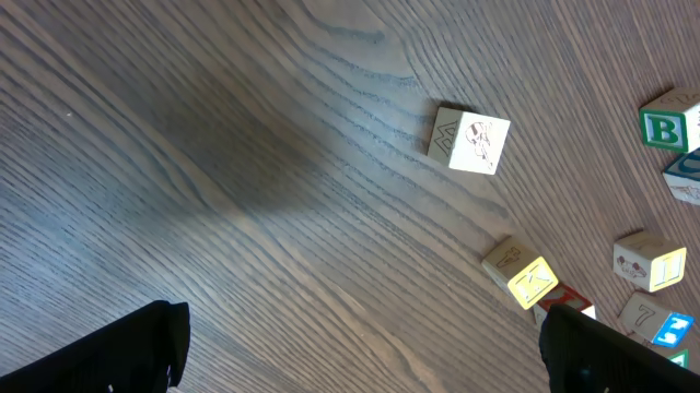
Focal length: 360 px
Operator: In the wrist camera's frame, what's the left/right, up/down and forward/back translation from the white cube at [467, 140] to the yellow-faced cube at [516, 266]?
[A] left: 5 centimetres, then down: 8 centimetres, then forward: 4 centimetres
[B] right: 5 centimetres, then down: 8 centimetres, then forward: 4 centimetres
[C] right: 5 centimetres, then up: 8 centimetres, then forward: 4 centimetres
[D] left: 5 centimetres, then up: 8 centimetres, then forward: 4 centimetres
Robot: [B]
Operator: Does the white cube at [467, 140] come in narrower than 2 centimetres?
[A] No
[B] Yes
Robot: [A]
